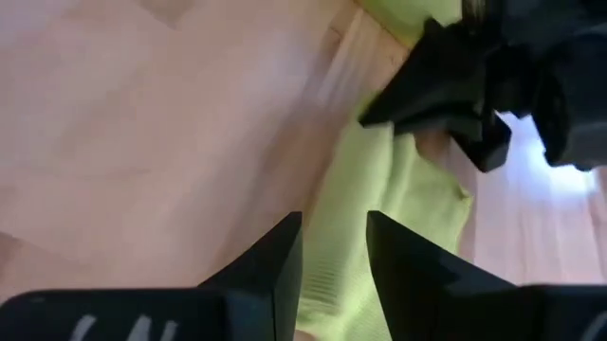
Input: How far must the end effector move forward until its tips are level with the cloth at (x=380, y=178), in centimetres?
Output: 9.3 cm
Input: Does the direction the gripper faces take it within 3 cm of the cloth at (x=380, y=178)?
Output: no
